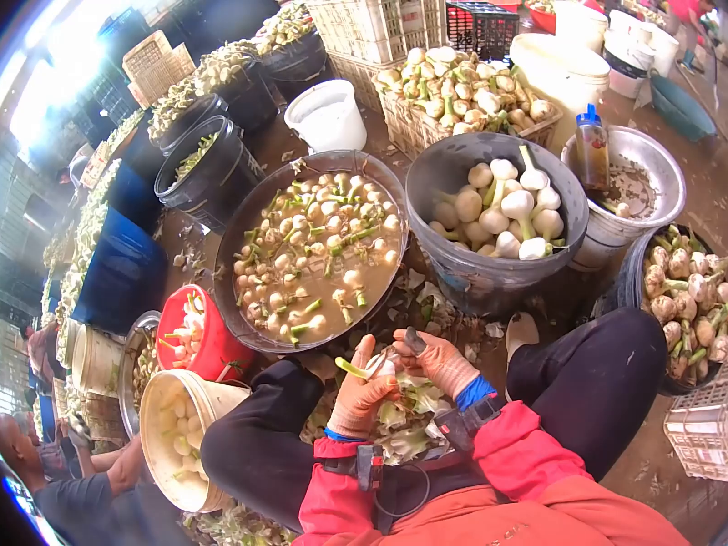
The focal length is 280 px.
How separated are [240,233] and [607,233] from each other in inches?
41.05

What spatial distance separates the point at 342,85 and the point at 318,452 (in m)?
1.09

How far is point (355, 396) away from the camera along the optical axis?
36.2cm

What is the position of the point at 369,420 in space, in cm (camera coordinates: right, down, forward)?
(0.4, 21.6, 37.5)

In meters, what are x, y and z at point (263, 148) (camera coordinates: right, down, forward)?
(-0.552, -0.669, 1.349)

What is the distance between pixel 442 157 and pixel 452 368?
401mm

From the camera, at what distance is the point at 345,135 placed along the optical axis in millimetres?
868

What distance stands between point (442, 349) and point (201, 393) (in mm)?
448

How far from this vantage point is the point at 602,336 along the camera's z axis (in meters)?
0.23

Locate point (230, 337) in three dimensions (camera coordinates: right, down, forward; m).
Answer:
(-0.388, 0.183, 0.736)

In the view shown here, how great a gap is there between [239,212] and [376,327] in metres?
0.58

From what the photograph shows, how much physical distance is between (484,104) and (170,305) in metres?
1.06

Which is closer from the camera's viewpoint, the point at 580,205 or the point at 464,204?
the point at 580,205

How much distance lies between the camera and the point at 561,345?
0.32 meters

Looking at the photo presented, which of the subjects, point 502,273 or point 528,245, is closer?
point 502,273

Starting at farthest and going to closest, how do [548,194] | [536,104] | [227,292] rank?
[227,292] → [536,104] → [548,194]

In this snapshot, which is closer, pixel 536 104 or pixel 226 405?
pixel 226 405

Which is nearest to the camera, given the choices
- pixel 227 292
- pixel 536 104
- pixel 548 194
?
pixel 548 194

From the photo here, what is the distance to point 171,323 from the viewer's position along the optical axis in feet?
2.50

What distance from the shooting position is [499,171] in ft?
1.59

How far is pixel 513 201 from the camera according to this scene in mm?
452

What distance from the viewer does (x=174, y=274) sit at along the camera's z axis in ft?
3.93

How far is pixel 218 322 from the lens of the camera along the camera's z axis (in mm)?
692
